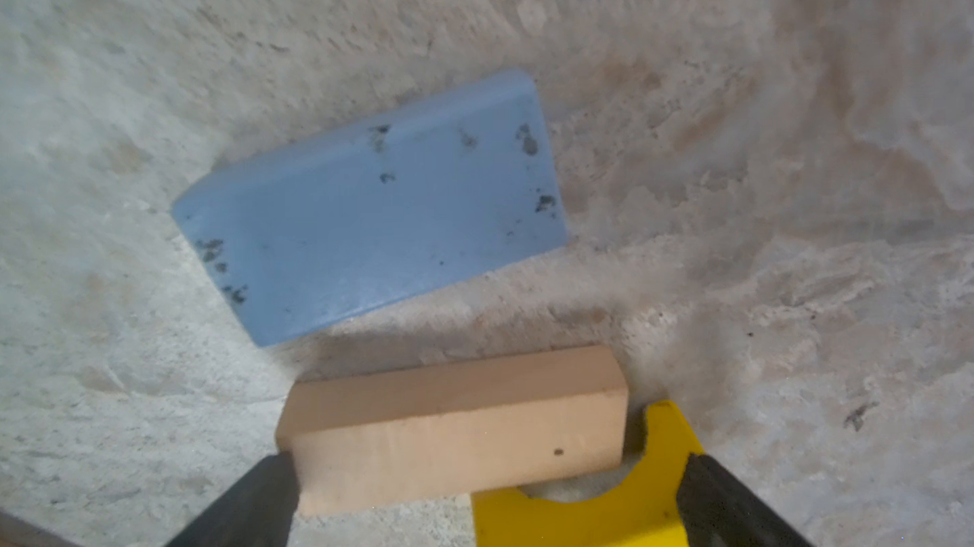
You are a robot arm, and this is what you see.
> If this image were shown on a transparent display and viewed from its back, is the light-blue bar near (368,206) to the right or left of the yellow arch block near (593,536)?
right
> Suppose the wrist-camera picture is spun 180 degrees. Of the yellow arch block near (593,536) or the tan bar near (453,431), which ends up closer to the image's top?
the yellow arch block
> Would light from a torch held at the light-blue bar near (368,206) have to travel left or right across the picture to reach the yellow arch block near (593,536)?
right
